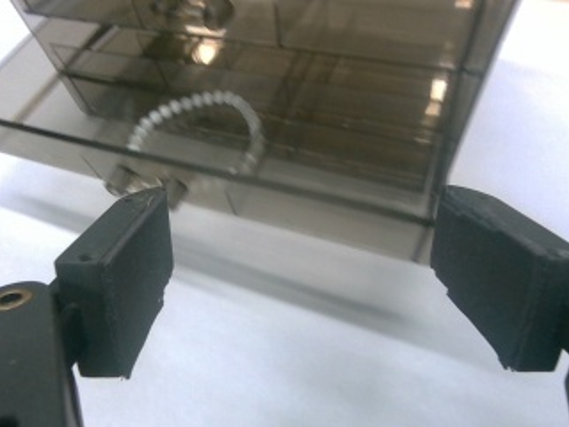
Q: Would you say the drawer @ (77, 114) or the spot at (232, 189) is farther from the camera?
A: The drawer @ (77, 114).
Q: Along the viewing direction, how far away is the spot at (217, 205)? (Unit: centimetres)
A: 16.0 centimetres.
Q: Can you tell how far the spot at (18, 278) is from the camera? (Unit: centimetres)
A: 19.3 centimetres.
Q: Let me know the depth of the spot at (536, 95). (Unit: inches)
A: 9.3 inches.
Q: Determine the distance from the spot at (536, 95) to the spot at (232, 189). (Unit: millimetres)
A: 204 millimetres.
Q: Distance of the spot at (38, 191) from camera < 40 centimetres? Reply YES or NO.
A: YES.
